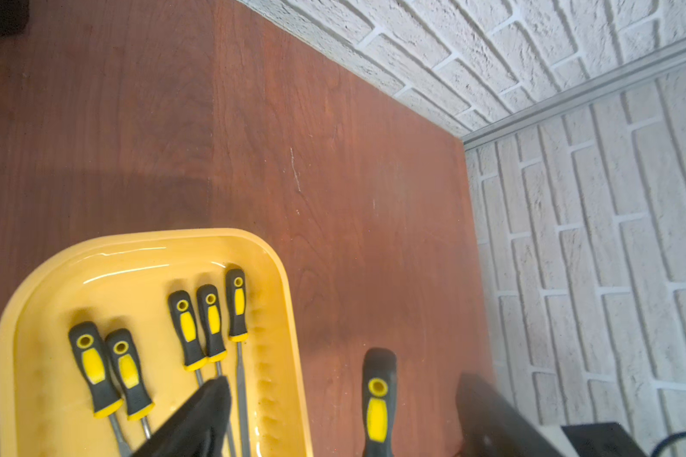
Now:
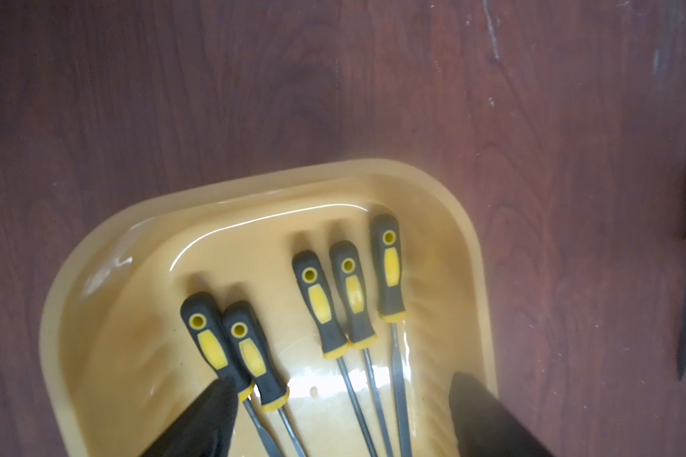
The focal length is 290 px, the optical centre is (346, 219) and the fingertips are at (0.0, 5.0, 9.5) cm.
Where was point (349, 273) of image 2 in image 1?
[210, 304]
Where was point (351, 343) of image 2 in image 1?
[207, 358]
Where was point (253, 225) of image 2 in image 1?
[141, 272]
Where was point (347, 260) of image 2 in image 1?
[210, 295]
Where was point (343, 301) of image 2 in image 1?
[204, 326]
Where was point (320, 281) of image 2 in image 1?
[189, 309]
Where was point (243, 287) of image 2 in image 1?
[123, 319]
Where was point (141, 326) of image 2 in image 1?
[31, 346]
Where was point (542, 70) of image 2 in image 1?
[322, 200]
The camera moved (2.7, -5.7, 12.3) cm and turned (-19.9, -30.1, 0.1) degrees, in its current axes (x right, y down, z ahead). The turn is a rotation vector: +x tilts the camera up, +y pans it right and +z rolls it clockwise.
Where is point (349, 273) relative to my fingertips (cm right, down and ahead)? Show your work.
In image 1: (210, 304)
Lens distortion: small
Without the rotation = (210, 304) rotated by (19.9, 30.1, -0.1) degrees = (374, 196)
Parallax in y = 196 - 273 = -77 px
Pixels from centre = 196 - 219 = -23 px
Depth = (focal length * move down - pixels from centre * move ahead) / parallax = (290 * (-5.7) - (-23) * 12.3) / (-77) = (-1653 - (-282.9)) / (-77) = -1370.1 / (-77) = 17.8 cm
Right of the camera ~ 0.2 cm
Down from the camera ~ 3.1 cm
Offset = (right, down, depth) - fingertips = (0.2, 3.1, 17.8) - (0.0, 5.0, 9.5) = (0.2, -1.9, 8.3) cm
Between the fingers? no
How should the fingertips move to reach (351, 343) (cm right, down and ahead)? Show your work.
In image 1: (207, 358)
Lens distortion: small
Without the rotation = (207, 358) rotated by (19.9, 30.1, -0.1) degrees = (375, 239)
Parallax in y = 239 - 343 = -104 px
Pixels from centre = 239 - 219 = 20 px
Depth = (focal length * move down - pixels from centre * move ahead) / parallax = (290 * (-5.7) - 20 * 12.3) / (-104) = (-1653 - 246) / (-104) = -1899 / (-104) = 18.3 cm
Right of the camera ~ 0.3 cm
Down from the camera ~ 7.3 cm
Offset = (right, down, depth) - fingertips = (0.3, 7.3, 18.3) - (0.0, 5.0, 9.5) = (0.3, 2.3, 8.8) cm
Between the fingers? no
